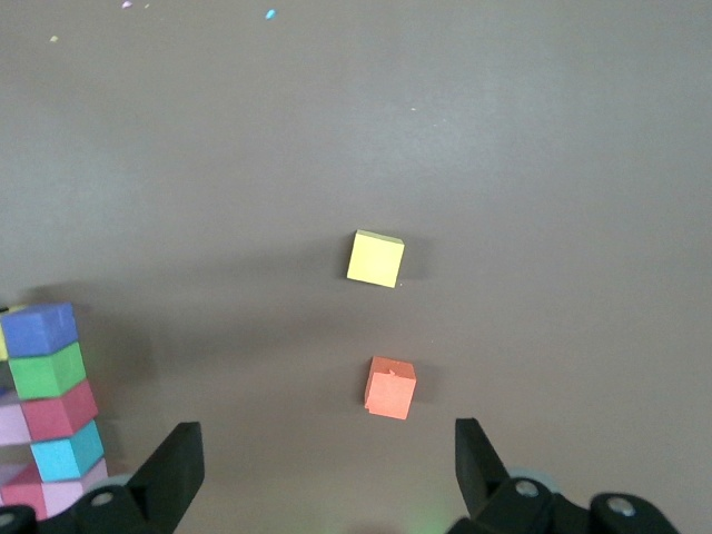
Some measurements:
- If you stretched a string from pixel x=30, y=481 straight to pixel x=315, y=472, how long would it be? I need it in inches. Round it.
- 17 inches
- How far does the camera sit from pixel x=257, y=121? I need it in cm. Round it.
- 58 centimeters
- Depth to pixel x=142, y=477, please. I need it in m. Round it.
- 0.11 meters
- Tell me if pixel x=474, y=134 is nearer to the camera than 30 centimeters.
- No
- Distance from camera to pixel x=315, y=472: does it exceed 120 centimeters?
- No
